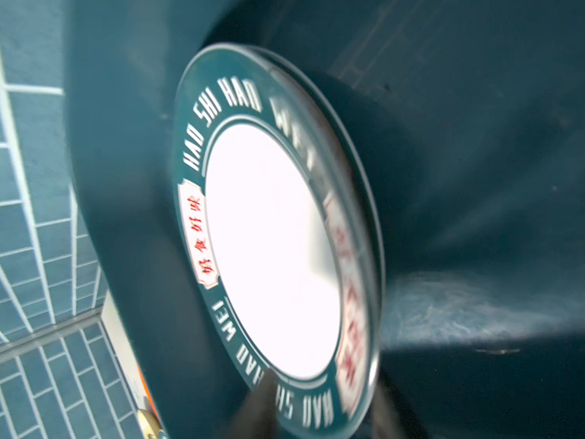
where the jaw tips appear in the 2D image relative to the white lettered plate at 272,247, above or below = below
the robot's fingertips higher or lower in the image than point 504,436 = higher
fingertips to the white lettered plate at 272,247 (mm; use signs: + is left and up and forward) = 24, 14, 60
